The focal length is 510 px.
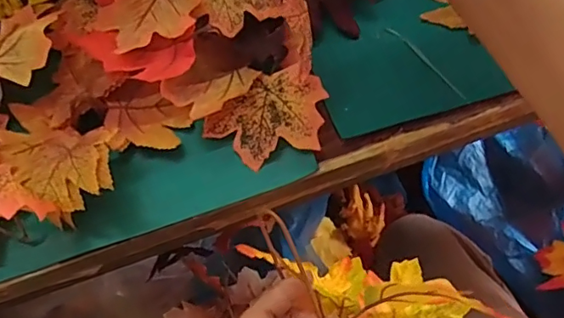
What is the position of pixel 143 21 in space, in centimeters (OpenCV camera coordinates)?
(-10.8, -10.7, 39.8)

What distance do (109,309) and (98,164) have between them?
0.584 meters

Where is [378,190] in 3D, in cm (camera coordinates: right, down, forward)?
(15.6, 5.0, 82.6)

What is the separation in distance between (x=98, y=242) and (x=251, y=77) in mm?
170

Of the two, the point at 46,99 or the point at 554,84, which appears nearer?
the point at 554,84

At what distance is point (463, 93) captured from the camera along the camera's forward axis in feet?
1.293

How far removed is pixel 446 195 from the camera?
0.784 metres

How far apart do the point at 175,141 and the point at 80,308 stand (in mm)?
577

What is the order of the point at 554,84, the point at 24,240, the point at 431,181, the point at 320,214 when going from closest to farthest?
1. the point at 554,84
2. the point at 24,240
3. the point at 320,214
4. the point at 431,181

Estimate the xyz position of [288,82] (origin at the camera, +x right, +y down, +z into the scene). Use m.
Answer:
(0.005, -0.059, 0.391)

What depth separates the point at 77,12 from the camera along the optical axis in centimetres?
43.1

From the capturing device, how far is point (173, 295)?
2.846 feet

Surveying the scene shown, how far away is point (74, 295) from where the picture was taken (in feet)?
2.704

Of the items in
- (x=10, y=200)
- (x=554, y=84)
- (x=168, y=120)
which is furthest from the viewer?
(x=168, y=120)

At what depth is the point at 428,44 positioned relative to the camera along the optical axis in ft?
1.370

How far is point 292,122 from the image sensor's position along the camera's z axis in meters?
0.377

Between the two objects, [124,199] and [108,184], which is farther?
[124,199]

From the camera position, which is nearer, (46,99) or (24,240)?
(24,240)

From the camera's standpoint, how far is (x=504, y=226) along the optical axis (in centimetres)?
77.3

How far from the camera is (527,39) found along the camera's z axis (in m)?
0.266

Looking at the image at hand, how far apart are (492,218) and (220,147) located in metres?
0.542

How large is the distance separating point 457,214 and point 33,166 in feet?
2.005

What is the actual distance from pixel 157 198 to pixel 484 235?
1.809 feet
